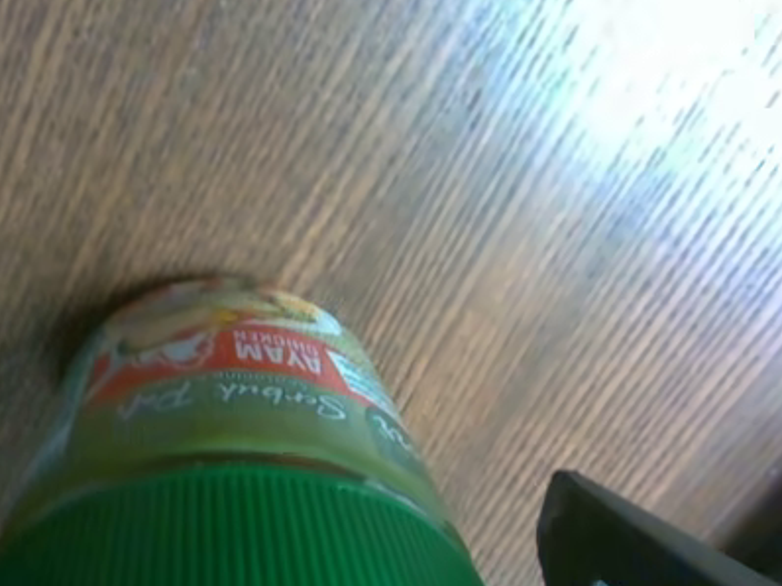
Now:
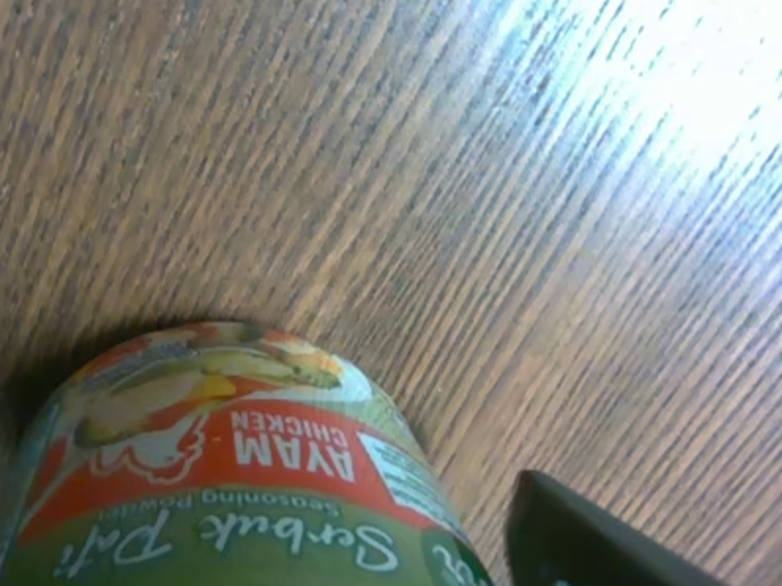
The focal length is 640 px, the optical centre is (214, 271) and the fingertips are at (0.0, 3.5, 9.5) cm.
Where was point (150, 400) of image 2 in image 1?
[173, 324]
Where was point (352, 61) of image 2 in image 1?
[329, 77]
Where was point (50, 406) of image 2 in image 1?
[91, 341]
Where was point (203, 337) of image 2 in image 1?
[212, 286]
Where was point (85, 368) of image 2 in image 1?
[119, 311]
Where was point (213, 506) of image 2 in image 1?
[221, 379]
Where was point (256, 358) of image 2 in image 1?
[252, 300]
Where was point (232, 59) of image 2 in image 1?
[238, 74]
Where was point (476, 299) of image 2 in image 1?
[427, 266]
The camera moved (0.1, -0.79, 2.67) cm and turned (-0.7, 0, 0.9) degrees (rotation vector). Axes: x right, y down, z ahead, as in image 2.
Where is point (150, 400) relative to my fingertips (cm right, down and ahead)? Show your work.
Match in image 1: (173, 324)
Lens distortion: small
Without the rotation = (173, 324) rotated by (0.7, 0, -0.9) degrees = (174, 317)
Disparity in y = 317 - 400 = -83 px
Pixels from centre = 317 - 271 = 46 px
Depth = (focal length * move down - pixels from centre * move ahead) / disparity = (640 * (-0.79) - 46 * 2.67) / (-83) = (-505.6 - 122.82) / (-83) = -628.42 / (-83) = 7.6 cm
Right of the camera = (x - centre x) * depth / focal length = (150 - 214) * 7.6 / 640 = -0.8 cm
Down from the camera = (y - centre y) * depth / focal length = (400 - 271) * 7.6 / 640 = 1.5 cm
From the fingertips = (right, down, depth) - fingertips = (-0.8, 1.5, 7.6) - (0.0, 3.5, 9.5) = (-0.8, -2.0, -1.9) cm
If I closed now, would that point be between the fingertips? no
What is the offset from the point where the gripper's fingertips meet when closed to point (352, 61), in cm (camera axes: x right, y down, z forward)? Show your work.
Match in image 1: (329, 77)
Lens distortion: small
Without the rotation = (329, 77) rotated by (0.7, 0, -0.9) degrees = (326, 67)
Disparity in x = 326 - 352 = -26 px
Pixels from centre = 326 - 214 = 112 px
Depth = (focal length * move right - pixels from centre * move ahead) / disparity = (640 * 0.1 - 112 * 2.67) / (-26) = (64 - 299.04) / (-26) = -235.04 / (-26) = 9.0 cm
Right of the camera = (x - centre x) * depth / focal length = (352 - 214) * 9.0 / 640 = 1.9 cm
Down from the camera = (y - centre y) * depth / focal length = (61 - 271) * 9.0 / 640 = -3.0 cm
From the fingertips = (right, down, depth) - fingertips = (1.9, -3.0, 9.0) - (0.0, 3.5, 9.5) = (1.9, -6.5, -0.5) cm
If I closed now, would that point be between the fingertips? no
